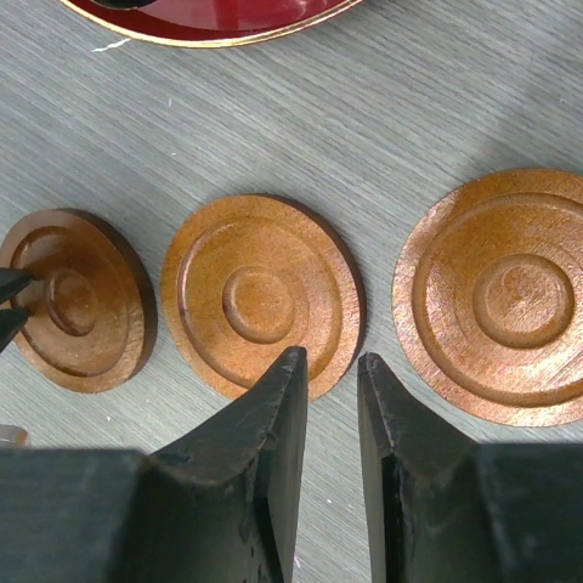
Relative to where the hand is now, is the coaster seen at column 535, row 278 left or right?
Right.
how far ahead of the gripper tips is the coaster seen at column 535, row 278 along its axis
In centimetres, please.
6.2 cm.
